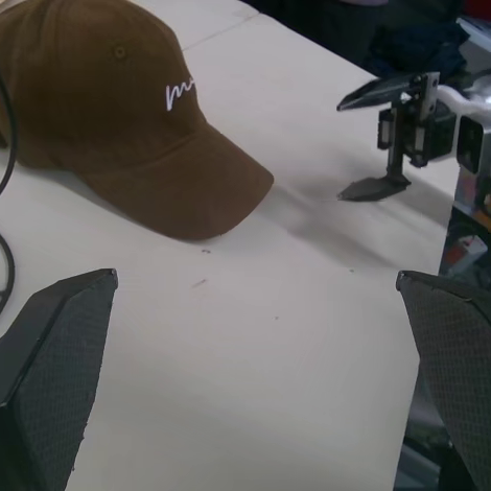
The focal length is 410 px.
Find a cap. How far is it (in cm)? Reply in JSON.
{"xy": [116, 115], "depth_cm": 30.3}
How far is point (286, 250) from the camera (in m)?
0.356
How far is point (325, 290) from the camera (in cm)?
33.9
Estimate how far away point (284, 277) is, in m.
0.336
